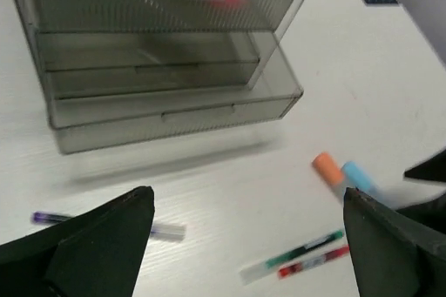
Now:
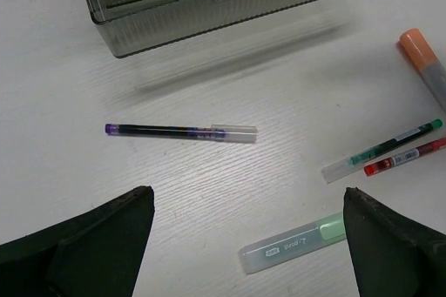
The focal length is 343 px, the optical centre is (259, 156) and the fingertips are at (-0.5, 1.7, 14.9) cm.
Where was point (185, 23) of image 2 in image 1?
[134, 132]
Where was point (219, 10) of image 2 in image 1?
[166, 124]
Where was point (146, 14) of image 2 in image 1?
[100, 124]
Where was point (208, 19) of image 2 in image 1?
[155, 130]
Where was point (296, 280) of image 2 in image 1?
out of view
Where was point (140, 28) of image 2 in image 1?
[91, 133]
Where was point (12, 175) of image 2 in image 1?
out of view
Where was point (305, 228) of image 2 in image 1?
out of view
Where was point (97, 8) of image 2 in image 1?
[54, 113]
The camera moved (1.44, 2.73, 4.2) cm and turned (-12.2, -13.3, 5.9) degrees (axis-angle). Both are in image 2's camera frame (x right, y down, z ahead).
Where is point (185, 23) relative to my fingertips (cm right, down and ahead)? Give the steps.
Same point in image 1: (134, 132)
Lens distortion: small
Corrected for the turn = (134, 132) rotated by (12.2, 13.3, -5.9) degrees = (211, 69)
Parallax in y = 69 − 23 = 46 px
Pixels from centre = 69 − 156 = -87 px
Depth = (focal length × move down − pixels from centre × move ahead) ÷ parallax = (343 × 2.73 − (-87) × 4.2) ÷ 46 = (936.39 − (-365.4)) ÷ 46 = 1301.79 ÷ 46 = 28.3 cm
Right of the camera = (x − centre x) × depth ÷ focal length = (185 − 259) × 28.3 ÷ 343 = -6.1 cm
Down from the camera = (y − centre y) × depth ÷ focal length = (23 − 156) × 28.3 ÷ 343 = -11.0 cm
Offset = (right, down, depth) − fingertips = (-6.1, -11.0, 28.3) − (-0.5, 1.7, 14.9) = (-5.6, -12.7, 13.4) cm
Between the fingers? no
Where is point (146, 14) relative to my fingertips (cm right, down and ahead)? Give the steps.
Same point in image 1: (100, 124)
Lens distortion: small
Corrected for the turn = (100, 124) rotated by (12.2, 13.3, -5.9) degrees = (179, 65)
Parallax in y = 65 − 14 = 51 px
Pixels from centre = 65 − 156 = -91 px
Depth = (focal length × move down − pixels from centre × move ahead) ÷ parallax = (343 × 2.73 − (-91) × 4.2) ÷ 51 = (936.39 − (-382.2)) ÷ 51 = 1318.59 ÷ 51 = 25.9 cm
Right of the camera = (x − centre x) × depth ÷ focal length = (146 − 259) × 25.9 ÷ 343 = -8.5 cm
Down from the camera = (y − centre y) × depth ÷ focal length = (14 − 156) × 25.9 ÷ 343 = -10.7 cm
Offset = (right, down, depth) − fingertips = (-8.5, -10.7, 25.9) − (-0.5, 1.7, 14.9) = (-8.0, -12.4, 11.0) cm
Between the fingers? no
